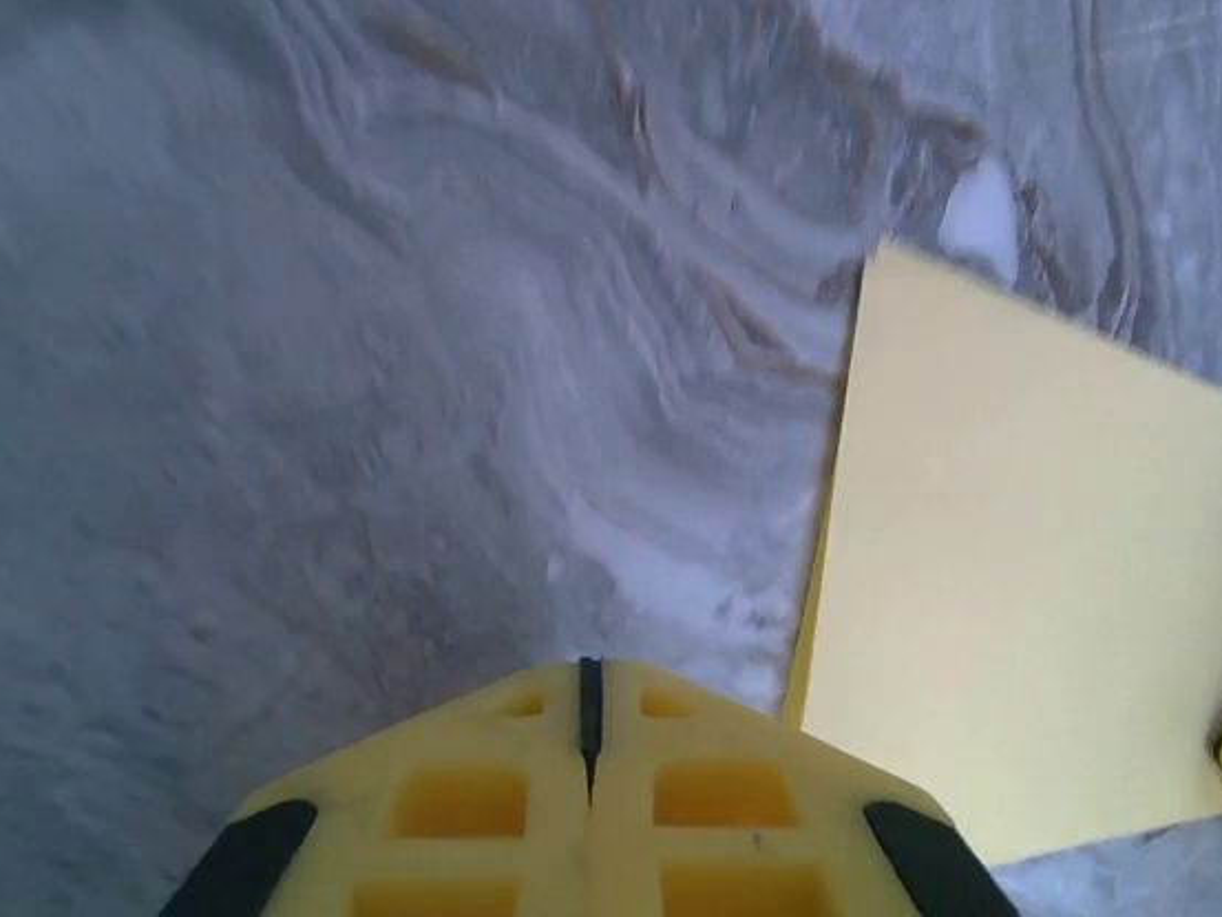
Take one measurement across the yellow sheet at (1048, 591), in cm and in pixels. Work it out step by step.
True span: about 9.6 cm
Opposite edges: (1002, 859), (1094, 335)
Span in pixels = sqrt((1094 - 1002)^2 + (859 - 335)^2) = 532 px
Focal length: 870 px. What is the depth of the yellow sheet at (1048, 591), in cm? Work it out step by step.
Depth = focal length * true span / span in pixels = 870 * 9.6 / 532 = 15.7 cm
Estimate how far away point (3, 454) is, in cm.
7.1
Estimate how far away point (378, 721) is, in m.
0.090
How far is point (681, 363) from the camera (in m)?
0.107
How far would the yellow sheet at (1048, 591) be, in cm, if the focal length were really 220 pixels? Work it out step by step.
Depth = focal length * true span / span in pixels = 220 * 9.6 / 532 = 4.0 cm
